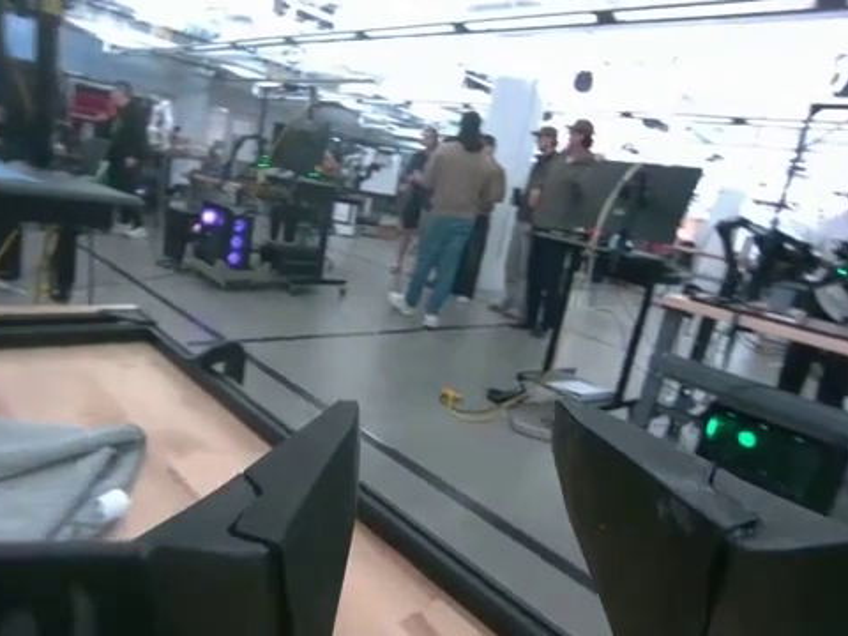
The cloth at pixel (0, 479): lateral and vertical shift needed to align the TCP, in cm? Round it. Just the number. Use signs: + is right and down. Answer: [-29, 19]
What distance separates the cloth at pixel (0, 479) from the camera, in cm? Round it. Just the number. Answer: 40
